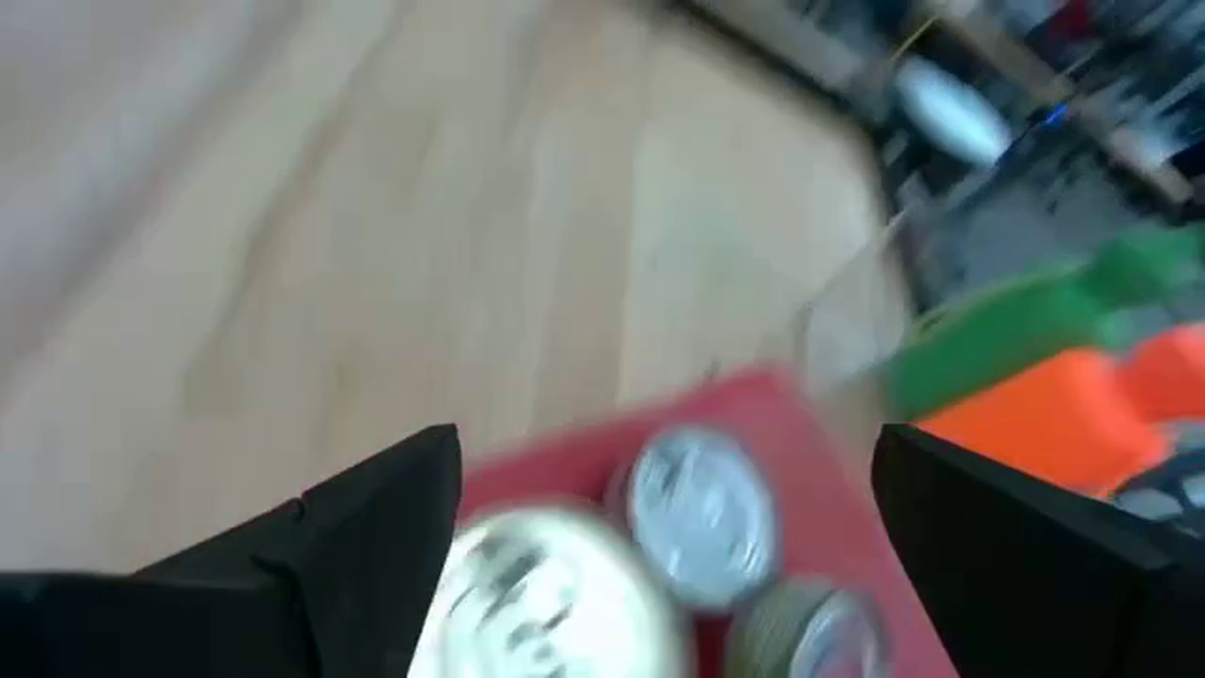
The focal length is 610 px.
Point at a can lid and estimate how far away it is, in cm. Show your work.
Position in the image: (701, 505)
Edges: (653, 441), (754, 589)
Apparent size = √((754 − 653)² + (589 − 441)²) = 179 px
True size ≈ 7.7 cm
Distance = focal length × true size ÷ apparent size = 610 × 7.7 ÷ 179 = 26.2 cm
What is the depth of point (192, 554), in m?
0.062
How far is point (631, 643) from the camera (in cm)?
21.3
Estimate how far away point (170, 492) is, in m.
0.208
